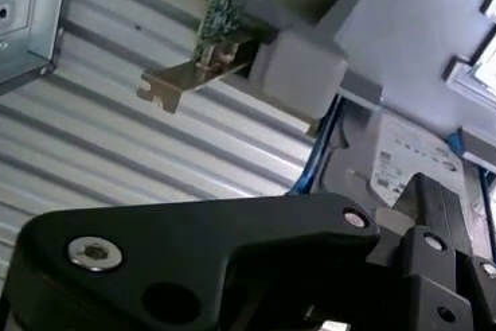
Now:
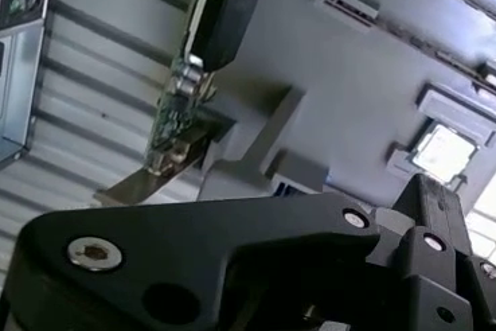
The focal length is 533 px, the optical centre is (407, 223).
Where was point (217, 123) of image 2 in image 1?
[262, 29]
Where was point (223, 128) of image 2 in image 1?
[270, 34]
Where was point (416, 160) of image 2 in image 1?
[478, 75]
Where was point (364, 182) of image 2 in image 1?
[421, 102]
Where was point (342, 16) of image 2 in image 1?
out of view
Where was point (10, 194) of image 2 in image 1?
[28, 119]
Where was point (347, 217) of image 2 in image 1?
on the gripper
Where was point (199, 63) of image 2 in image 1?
out of view
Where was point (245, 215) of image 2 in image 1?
on the gripper
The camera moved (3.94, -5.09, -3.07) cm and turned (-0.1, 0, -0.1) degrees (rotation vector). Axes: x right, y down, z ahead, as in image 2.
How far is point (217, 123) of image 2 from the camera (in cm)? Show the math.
In image 1: (262, 29)
Lens distortion: small
Corrected for the turn = (262, 29) rotated by (0.1, 0, 0.1) degrees = (262, 28)
Parallax in y = 28 - 123 = -95 px
Pixels from centre = 28 - 223 = -195 px
Depth = (focal length * move down - pixels from centre * move ahead) / parallax = (533 * (-5.09) - (-195) * (-3.07)) / (-95) = (-2712.97 - 598.65) / (-95) = -3311.62 / (-95) = 34.9 cm
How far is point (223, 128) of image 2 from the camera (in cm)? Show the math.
In image 1: (270, 34)
Lens distortion: small
Corrected for the turn = (270, 34) rotated by (0.1, 0, 0.1) degrees = (270, 33)
Parallax in y = 33 - 128 = -95 px
Pixels from centre = 33 - 223 = -190 px
Depth = (focal length * move down - pixels from centre * move ahead) / parallax = (533 * (-5.09) - (-190) * (-3.07)) / (-95) = (-2712.97 - 583.3) / (-95) = -3296.27 / (-95) = 34.7 cm
